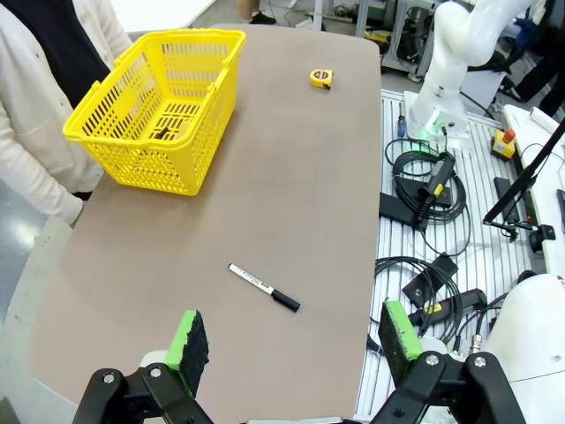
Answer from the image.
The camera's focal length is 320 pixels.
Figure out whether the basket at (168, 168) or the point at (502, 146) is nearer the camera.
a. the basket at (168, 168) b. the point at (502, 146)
a
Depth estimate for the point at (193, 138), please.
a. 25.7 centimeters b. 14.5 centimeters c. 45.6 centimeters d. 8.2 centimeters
c
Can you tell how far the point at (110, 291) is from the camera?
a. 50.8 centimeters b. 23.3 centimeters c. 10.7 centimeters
a
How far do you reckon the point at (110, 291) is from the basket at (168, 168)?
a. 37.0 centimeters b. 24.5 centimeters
b
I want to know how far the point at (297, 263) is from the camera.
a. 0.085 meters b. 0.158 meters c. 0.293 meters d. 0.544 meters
d
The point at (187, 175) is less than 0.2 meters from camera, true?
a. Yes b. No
b
